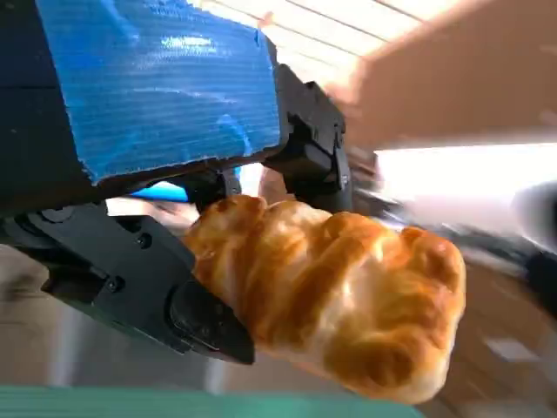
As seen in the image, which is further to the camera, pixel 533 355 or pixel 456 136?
pixel 456 136

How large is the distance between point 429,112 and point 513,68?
0.62m

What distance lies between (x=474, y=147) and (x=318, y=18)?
2.48m

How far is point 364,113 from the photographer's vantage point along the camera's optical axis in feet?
10.33

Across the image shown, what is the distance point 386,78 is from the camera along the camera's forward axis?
2.88 m

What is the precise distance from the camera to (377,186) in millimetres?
2789

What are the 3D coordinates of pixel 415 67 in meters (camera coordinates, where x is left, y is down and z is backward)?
(-1.041, -1.083, -2.554)

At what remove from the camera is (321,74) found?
4102 millimetres

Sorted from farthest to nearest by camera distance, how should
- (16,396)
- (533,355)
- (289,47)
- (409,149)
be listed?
(289,47)
(409,149)
(533,355)
(16,396)

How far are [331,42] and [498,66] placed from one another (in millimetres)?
2283

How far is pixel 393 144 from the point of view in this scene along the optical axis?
8.826 feet

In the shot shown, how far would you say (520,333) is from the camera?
1315 mm

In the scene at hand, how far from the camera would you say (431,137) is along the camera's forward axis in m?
2.29

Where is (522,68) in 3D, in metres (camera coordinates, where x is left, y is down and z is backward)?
(-1.244, -0.725, -1.715)

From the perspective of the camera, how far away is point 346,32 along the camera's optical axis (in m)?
3.56

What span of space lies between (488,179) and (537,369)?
3.179ft

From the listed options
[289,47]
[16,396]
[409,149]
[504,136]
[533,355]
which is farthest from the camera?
[289,47]

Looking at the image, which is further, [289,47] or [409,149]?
[289,47]

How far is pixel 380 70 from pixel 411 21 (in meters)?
0.44

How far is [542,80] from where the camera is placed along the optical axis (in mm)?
1615

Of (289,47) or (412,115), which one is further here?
(289,47)

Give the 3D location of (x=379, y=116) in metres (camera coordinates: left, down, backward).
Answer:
(-0.880, -0.815, -2.924)

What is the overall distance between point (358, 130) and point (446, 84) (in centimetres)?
105.6
